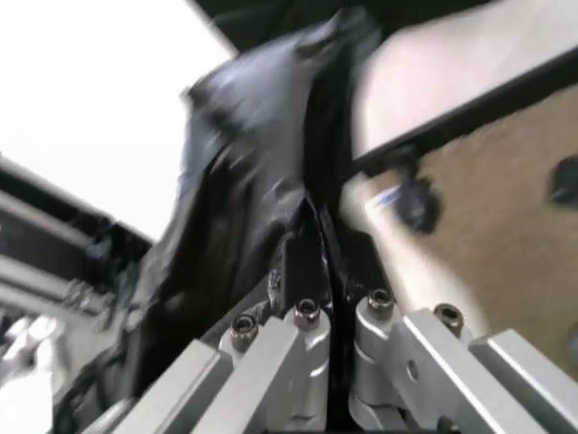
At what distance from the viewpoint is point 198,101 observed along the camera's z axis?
0.20 m

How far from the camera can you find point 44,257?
111.1 cm

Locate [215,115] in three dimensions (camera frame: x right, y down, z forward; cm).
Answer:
(-4.6, -4.7, 19.2)

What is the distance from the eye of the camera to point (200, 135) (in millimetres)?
205

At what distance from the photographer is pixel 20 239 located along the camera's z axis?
41.75 inches

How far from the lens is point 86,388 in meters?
0.83

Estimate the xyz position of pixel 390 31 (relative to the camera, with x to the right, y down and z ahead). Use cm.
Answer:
(13.6, -18.4, 41.2)

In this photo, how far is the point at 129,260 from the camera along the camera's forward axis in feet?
3.96

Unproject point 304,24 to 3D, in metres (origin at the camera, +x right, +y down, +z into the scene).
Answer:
(0.018, -0.176, 0.378)

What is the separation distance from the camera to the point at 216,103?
191 millimetres

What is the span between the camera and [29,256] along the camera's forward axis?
1.08 m

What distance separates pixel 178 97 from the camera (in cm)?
52.8
